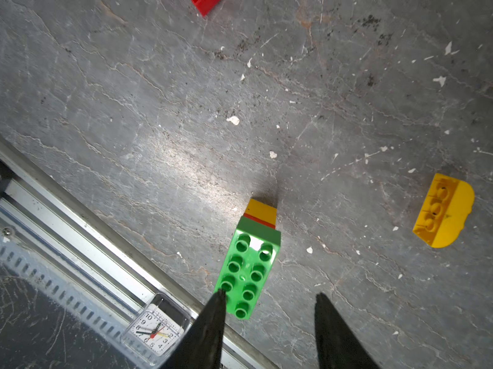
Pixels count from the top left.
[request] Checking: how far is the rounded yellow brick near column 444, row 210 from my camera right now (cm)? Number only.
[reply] 19.7
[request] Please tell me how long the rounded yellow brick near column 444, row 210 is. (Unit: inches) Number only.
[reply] 2.5
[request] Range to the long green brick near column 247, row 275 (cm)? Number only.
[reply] 14.4
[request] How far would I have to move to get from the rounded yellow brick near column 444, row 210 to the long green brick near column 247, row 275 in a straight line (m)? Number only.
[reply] 0.192
